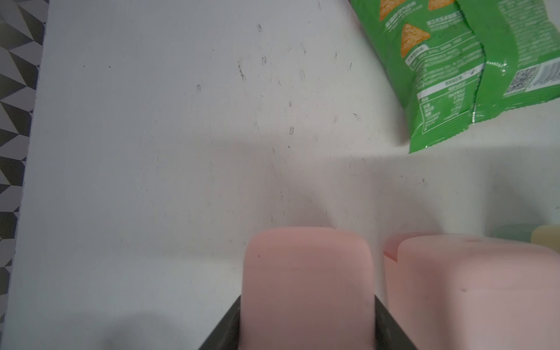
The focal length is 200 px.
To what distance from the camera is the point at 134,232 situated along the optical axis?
17.2cm

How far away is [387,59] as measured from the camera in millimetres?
158

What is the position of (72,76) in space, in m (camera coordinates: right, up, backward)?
(-0.221, 0.102, -0.194)

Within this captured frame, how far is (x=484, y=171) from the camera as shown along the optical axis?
157 millimetres

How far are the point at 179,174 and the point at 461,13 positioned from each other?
24.1cm

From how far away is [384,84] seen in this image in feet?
0.555

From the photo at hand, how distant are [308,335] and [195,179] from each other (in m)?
0.148

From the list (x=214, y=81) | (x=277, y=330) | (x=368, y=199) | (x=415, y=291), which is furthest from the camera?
(x=214, y=81)

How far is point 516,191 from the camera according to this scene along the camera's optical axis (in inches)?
6.07

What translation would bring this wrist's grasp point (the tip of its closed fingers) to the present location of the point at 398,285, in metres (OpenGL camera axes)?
(0.069, -0.013, -0.039)

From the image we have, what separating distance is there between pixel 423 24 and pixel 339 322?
0.584 feet

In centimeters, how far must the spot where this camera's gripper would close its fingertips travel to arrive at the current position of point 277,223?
7.4

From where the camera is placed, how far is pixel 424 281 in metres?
0.103

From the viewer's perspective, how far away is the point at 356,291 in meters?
0.075

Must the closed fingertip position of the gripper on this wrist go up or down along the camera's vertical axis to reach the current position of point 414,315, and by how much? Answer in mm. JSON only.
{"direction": "down", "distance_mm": 20}

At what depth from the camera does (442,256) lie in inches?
3.74

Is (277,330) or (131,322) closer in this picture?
(277,330)

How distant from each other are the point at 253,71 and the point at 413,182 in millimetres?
166

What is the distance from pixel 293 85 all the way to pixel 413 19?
9.5cm

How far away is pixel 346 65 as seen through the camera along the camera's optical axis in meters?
0.174

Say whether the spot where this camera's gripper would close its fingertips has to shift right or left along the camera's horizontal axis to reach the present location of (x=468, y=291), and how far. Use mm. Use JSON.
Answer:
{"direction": "right", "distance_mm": 70}

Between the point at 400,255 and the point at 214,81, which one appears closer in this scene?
the point at 400,255

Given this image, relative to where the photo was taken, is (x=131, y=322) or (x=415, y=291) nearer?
(x=415, y=291)

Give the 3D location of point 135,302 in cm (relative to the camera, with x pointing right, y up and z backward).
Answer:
(-13.7, -9.1, -16.6)

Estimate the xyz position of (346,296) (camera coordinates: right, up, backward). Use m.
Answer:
(0.019, -0.039, -0.075)

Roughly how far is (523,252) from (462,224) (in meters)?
0.076

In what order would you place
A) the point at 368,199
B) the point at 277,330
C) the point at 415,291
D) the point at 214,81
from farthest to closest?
the point at 214,81 > the point at 368,199 > the point at 415,291 > the point at 277,330
